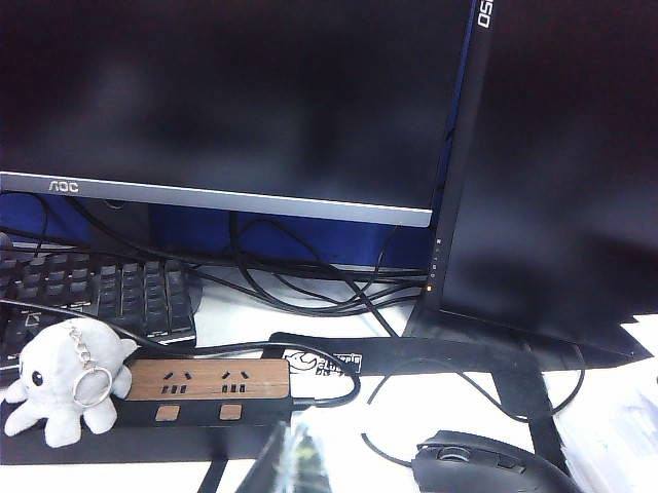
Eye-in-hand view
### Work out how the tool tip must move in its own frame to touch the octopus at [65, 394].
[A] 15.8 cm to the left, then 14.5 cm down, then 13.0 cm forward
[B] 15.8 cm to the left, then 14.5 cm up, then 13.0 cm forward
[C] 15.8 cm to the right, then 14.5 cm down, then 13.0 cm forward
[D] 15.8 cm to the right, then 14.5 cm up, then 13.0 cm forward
[A] 15.8 cm to the left, then 14.5 cm down, then 13.0 cm forward

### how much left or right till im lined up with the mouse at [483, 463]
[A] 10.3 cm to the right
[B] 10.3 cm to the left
[A] 10.3 cm to the right

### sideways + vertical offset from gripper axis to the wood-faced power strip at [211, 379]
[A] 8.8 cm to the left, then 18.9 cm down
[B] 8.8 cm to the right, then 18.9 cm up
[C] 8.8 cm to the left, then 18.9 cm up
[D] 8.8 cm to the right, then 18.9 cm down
[A] 8.8 cm to the left, then 18.9 cm down

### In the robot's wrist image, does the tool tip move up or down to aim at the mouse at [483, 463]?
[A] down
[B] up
[A] down

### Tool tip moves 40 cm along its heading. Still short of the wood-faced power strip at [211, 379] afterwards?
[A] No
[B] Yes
[A] No

